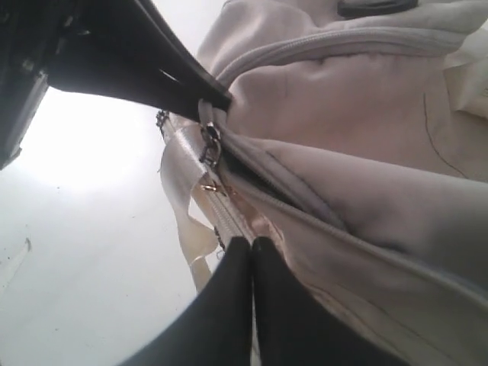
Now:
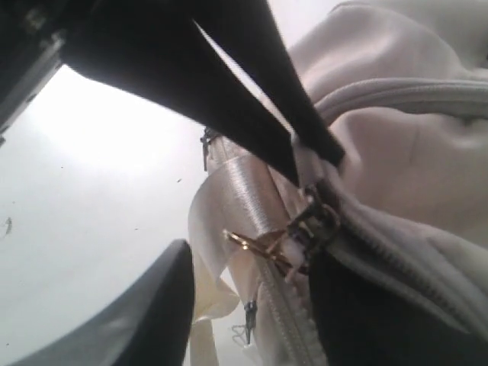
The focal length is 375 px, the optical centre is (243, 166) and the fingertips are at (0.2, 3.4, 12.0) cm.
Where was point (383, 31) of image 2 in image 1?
[256, 14]
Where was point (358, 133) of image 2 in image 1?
[248, 87]
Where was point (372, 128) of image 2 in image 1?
[256, 81]
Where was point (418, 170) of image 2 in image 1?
[291, 102]
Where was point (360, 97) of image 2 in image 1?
[246, 64]
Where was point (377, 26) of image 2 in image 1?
[252, 11]
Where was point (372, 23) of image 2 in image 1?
[248, 10]
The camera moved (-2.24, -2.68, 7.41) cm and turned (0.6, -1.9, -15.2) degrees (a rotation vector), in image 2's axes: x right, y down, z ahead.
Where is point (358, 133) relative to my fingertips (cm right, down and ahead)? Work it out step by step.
Match in image 1: (248, 87)
Lens distortion: small
With the camera's turn undone = (248, 87) rotated by (-0.6, 1.9, 15.2) degrees = (280, 97)
Parallax in x = 280 - 358 = -78 px
Pixels from centre = 280 - 243 = 37 px
Depth = (focal length * move right - pixels from centre * move ahead) / parallax = (375 * (-2.24) - 37 * 7.41) / (-78) = (-840 - 274.17) / (-78) = -1114.17 / (-78) = 14.3 cm
Right of the camera = (x - centre x) * depth / focal length = (358 - 243) * 14.3 / 375 = 4.4 cm
Down from the camera = (y - centre y) * depth / focal length = (133 - 166) * 14.3 / 375 = -1.3 cm
From the fingertips = (right, down, depth) - fingertips = (4.4, -1.3, 14.3) - (0.2, 3.4, 12.0) = (4.2, -4.7, 2.3) cm
Between the fingers? no
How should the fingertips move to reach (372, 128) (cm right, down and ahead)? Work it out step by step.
Match in image 1: (256, 81)
Lens distortion: small
With the camera's turn undone = (256, 81) rotated by (-0.6, 1.9, 15.2) degrees = (290, 93)
Parallax in x = 290 - 372 = -82 px
Pixels from centre = 290 - 243 = 47 px
Depth = (focal length * move right - pixels from centre * move ahead) / parallax = (375 * (-2.24) - 47 * 7.41) / (-82) = (-840 - 348.27) / (-82) = -1188.27 / (-82) = 14.5 cm
Right of the camera = (x - centre x) * depth / focal length = (372 - 243) * 14.5 / 375 = 5.0 cm
Down from the camera = (y - centre y) * depth / focal length = (128 - 166) * 14.5 / 375 = -1.5 cm
From the fingertips = (right, down, depth) - fingertips = (5.0, -1.5, 14.5) - (0.2, 3.4, 12.0) = (4.8, -4.9, 2.5) cm
Between the fingers? no
